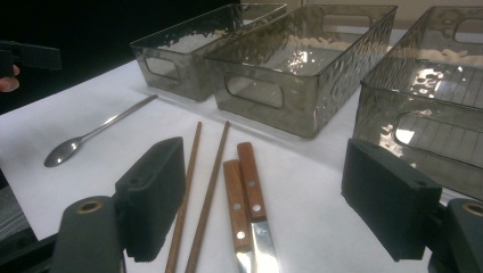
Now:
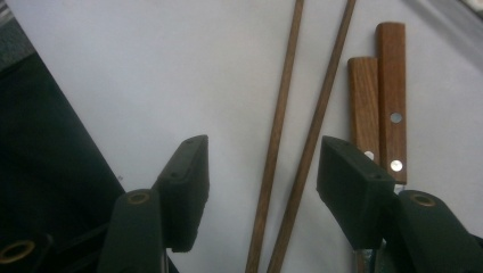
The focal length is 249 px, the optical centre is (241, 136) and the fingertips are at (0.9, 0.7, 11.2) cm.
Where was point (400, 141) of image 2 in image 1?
[257, 195]
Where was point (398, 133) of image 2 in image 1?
[255, 191]
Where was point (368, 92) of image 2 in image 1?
[233, 174]
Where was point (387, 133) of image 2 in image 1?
[248, 192]
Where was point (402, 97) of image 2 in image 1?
[255, 173]
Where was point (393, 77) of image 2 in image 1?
[247, 165]
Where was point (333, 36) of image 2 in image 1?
[215, 157]
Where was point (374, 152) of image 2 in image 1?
[240, 204]
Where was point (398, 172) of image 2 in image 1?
[257, 211]
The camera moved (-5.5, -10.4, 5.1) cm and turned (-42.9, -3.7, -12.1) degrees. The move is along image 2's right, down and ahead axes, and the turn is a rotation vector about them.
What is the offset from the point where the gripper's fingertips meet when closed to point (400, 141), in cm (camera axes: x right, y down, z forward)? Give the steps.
In image 1: (257, 195)
Lens distortion: small
With the camera's turn undone = (257, 195) rotated by (42.9, 3.7, 12.1) degrees = (285, 1)
Disparity in y = 1 - 141 = -140 px
Pixels from centre = 1 - 136 = -135 px
Depth = (focal length * move down - pixels from centre * move ahead) / disparity = (249 * (-10.4) - (-135) * 5.1) / (-140) = (-2589.6 - (-688.5)) / (-140) = -1901.1 / (-140) = 13.6 cm
Right of the camera = (x - centre x) * depth / focal length = (400 - 241) * 13.6 / 249 = 8.7 cm
Down from the camera = (y - centre y) * depth / focal length = (141 - 136) * 13.6 / 249 = 0.3 cm
From the fingertips = (right, down, depth) - fingertips = (8.7, 0.3, 13.6) - (0.9, 0.7, 11.2) = (7.8, -0.4, 2.4) cm
Between the fingers? no
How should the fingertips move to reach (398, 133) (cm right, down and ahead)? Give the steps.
In image 1: (255, 191)
Lens distortion: small
With the camera's turn undone = (255, 191) rotated by (42.9, 3.7, 12.1) degrees = (284, -5)
Disparity in y = -5 - 133 = -138 px
Pixels from centre = -5 - 136 = -141 px
Depth = (focal length * move down - pixels from centre * move ahead) / disparity = (249 * (-10.4) - (-141) * 5.1) / (-138) = (-2589.6 - (-719.1)) / (-138) = -1870.5 / (-138) = 13.6 cm
Right of the camera = (x - centre x) * depth / focal length = (398 - 241) * 13.6 / 249 = 8.6 cm
Down from the camera = (y - centre y) * depth / focal length = (133 - 136) * 13.6 / 249 = -0.2 cm
From the fingertips = (right, down, depth) - fingertips = (8.6, -0.2, 13.6) - (0.9, 0.7, 11.2) = (7.7, -0.9, 2.4) cm
Between the fingers? no
